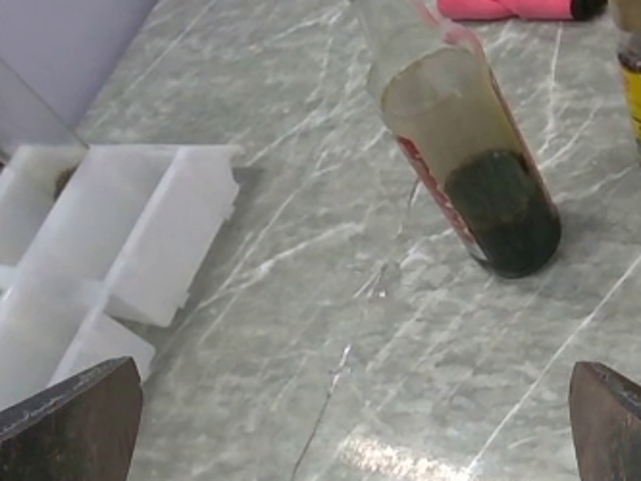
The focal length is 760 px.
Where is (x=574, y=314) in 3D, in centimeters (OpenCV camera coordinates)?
(15.9, 4.6, 46.1)

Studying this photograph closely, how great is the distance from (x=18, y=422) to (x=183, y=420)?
19.32 inches

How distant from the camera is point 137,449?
1.936 ft

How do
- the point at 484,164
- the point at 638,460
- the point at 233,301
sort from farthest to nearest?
the point at 233,301 → the point at 484,164 → the point at 638,460

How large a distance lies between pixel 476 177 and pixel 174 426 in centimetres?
31.3

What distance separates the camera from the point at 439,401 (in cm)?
47.7

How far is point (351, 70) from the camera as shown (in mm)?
718

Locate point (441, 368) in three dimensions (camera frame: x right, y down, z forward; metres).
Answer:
(0.080, 0.084, 0.489)

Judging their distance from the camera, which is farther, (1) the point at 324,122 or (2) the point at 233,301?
(1) the point at 324,122

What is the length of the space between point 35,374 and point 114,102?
1.234 feet

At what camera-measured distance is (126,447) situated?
14.2 cm

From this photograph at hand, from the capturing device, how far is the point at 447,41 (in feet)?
1.24

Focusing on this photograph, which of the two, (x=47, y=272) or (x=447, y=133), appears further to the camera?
(x=47, y=272)

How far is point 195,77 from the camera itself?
854 millimetres

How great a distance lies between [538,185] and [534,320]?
3.40 inches

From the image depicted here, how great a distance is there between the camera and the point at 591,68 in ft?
1.86

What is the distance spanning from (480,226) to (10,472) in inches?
14.98

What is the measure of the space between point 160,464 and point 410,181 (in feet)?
0.95

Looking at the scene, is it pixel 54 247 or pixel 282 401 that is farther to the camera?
pixel 54 247

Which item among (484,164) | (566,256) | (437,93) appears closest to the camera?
(437,93)

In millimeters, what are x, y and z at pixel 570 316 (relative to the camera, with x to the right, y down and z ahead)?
(157, 48, 461)

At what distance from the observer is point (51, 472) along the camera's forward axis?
11.2cm

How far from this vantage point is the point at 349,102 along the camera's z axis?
0.69 m
